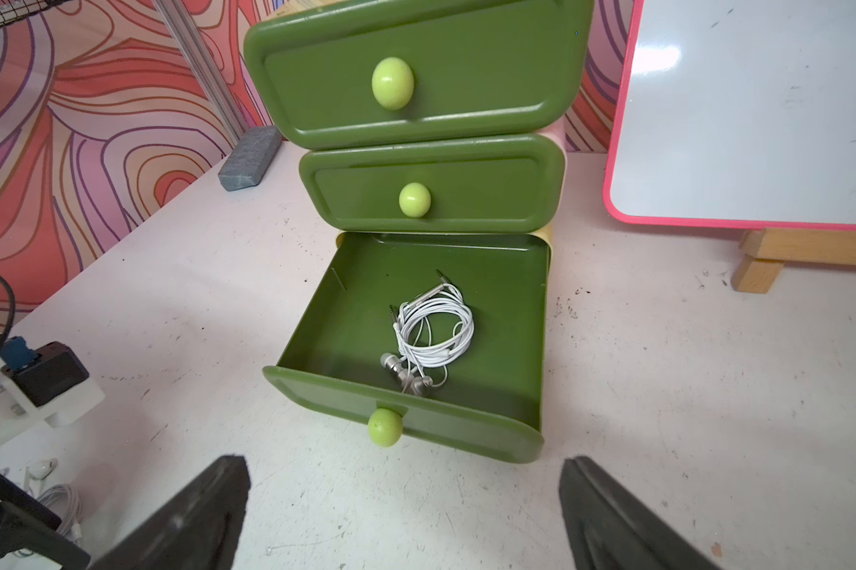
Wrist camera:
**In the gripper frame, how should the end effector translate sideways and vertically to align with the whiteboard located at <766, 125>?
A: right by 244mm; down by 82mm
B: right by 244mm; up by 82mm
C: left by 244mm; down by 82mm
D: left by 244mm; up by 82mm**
B

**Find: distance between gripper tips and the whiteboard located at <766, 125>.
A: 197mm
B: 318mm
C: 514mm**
B

